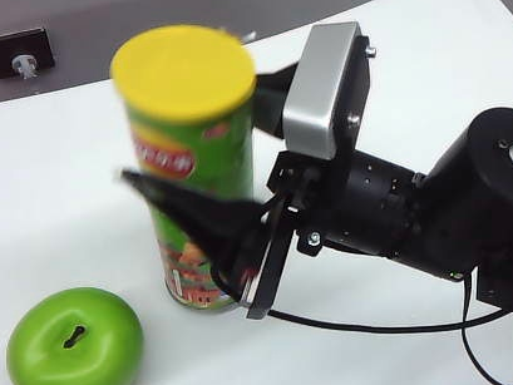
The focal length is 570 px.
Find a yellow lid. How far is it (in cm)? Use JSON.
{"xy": [182, 73], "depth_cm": 27.9}
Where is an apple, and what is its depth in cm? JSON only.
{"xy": [75, 345], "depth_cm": 35.2}
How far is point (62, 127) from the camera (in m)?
0.493
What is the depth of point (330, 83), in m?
0.252
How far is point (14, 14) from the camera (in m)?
0.826
